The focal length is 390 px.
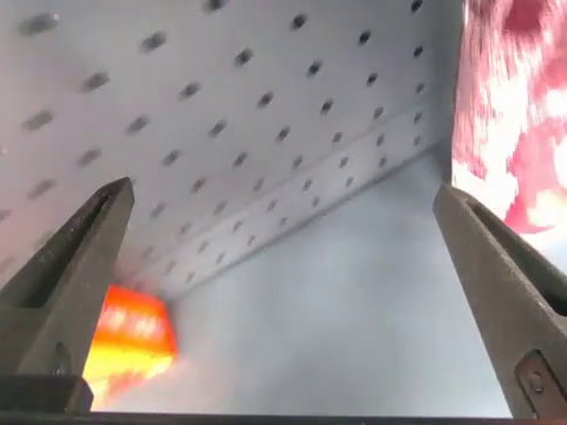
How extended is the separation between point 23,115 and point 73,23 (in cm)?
3.9

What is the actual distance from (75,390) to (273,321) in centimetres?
19.6

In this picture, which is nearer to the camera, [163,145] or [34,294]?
[34,294]

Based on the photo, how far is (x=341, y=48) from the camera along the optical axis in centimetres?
17.0

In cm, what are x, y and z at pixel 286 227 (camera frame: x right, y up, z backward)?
(0.2, -1.0, -26.5)

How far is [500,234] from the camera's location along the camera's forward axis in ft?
0.342

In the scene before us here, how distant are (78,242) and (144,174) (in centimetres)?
8.7

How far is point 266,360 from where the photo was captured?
24.1cm

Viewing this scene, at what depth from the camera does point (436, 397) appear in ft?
0.679

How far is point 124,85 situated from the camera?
13.9 centimetres

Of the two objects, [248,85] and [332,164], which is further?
[332,164]

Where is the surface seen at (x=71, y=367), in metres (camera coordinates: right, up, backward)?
(-0.047, -0.035, -0.082)

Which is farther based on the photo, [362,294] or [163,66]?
[362,294]

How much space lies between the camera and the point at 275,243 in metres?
0.271

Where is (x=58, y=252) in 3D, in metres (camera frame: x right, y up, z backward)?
(-0.054, -0.009, -0.089)

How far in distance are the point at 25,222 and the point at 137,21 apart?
10.5cm

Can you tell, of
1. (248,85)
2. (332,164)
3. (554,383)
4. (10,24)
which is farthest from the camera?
(332,164)

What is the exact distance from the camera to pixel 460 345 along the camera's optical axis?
21.5 cm

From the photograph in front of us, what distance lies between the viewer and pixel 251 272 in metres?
0.267

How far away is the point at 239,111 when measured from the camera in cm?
17.2

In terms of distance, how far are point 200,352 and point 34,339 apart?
0.198 metres

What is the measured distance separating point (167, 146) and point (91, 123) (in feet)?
0.112

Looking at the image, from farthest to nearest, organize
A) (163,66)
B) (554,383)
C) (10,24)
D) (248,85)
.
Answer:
1. (248,85)
2. (163,66)
3. (10,24)
4. (554,383)
